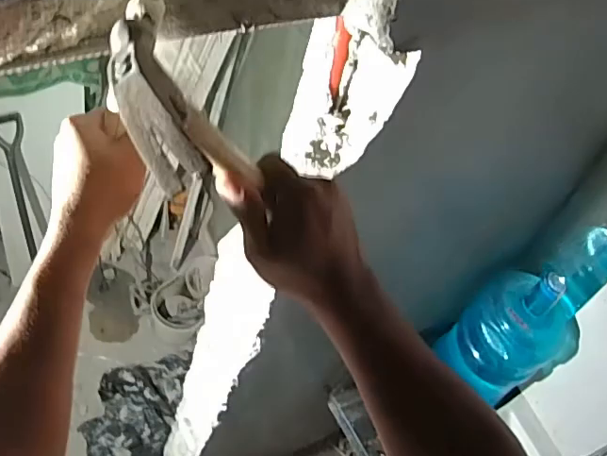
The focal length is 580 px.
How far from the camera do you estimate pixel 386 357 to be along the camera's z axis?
1.376ft

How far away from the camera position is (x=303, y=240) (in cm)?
41.3

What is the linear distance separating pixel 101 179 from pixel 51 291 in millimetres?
91

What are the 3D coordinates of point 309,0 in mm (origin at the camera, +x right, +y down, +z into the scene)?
(10, -216, 529)

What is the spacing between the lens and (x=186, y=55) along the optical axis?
2.239 meters

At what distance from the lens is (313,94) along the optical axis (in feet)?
2.302

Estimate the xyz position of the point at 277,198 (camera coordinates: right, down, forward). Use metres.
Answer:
(-0.019, -0.021, 0.416)

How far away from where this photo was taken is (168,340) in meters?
2.696

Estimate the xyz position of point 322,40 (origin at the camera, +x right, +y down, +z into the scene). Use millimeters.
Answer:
(27, -220, 666)

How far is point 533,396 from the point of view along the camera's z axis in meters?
1.617

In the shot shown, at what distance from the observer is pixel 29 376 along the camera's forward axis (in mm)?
344

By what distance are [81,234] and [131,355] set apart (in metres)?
2.405

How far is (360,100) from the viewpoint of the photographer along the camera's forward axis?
0.673 metres

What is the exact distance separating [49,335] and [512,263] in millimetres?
1355

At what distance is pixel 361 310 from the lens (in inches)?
16.87
